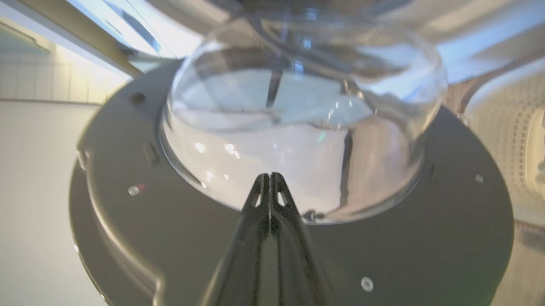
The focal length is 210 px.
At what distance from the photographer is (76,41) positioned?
0.49 metres

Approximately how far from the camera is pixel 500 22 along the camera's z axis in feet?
0.84
